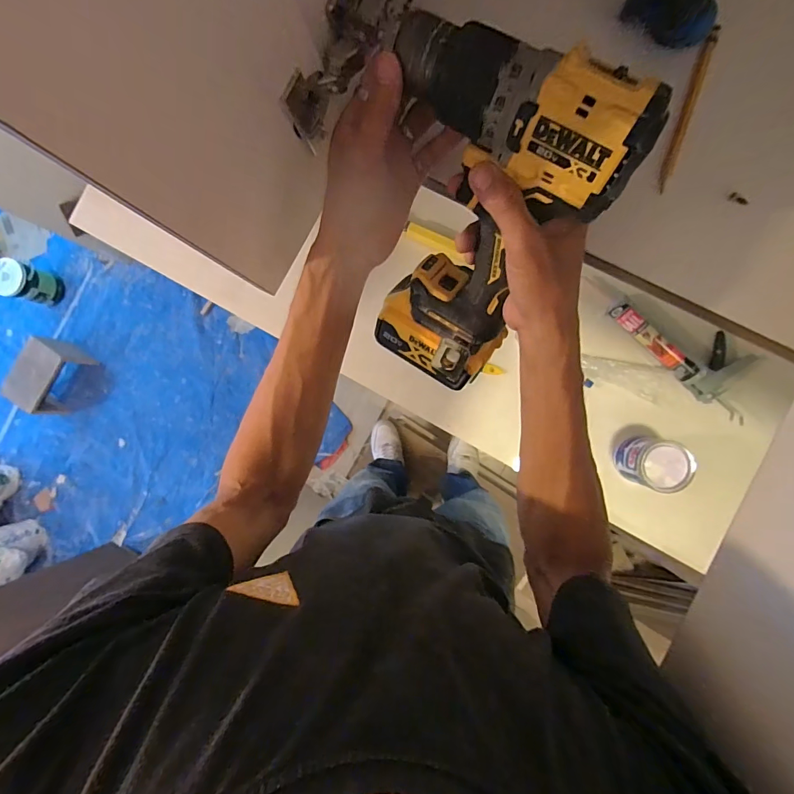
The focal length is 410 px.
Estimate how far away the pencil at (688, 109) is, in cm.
32.7
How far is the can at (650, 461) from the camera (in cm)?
86.2
